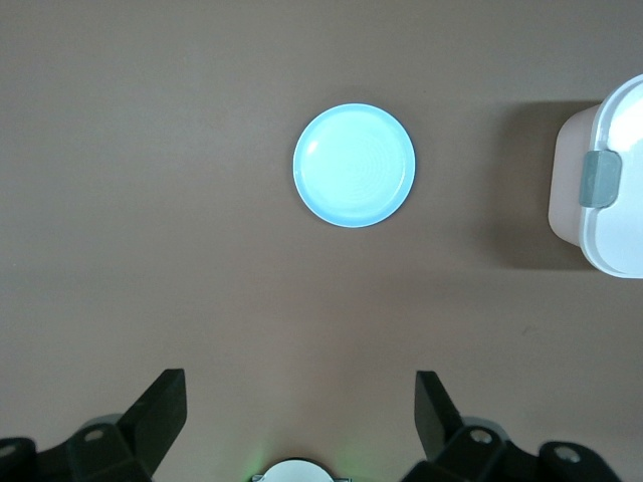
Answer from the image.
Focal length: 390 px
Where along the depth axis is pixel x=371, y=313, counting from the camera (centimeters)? Close to 65.4cm.
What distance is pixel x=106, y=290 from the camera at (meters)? I'd estimate 0.669m.
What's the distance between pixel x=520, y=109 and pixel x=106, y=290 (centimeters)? 73.4cm or so.
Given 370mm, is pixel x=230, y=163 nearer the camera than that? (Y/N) N.
